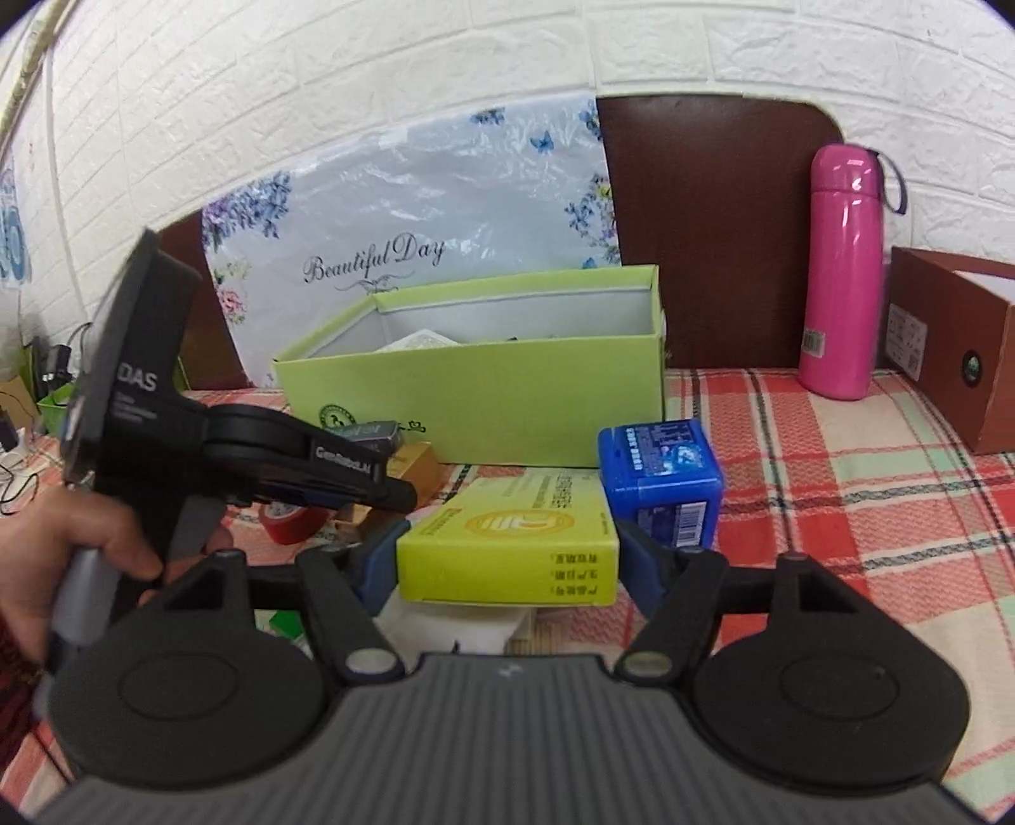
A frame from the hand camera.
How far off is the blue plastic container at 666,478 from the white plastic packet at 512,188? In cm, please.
28.8
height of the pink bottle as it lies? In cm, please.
18.1
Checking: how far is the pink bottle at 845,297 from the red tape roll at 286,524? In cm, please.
42.3
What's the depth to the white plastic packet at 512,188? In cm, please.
37.4
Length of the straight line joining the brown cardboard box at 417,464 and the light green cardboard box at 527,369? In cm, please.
9.0
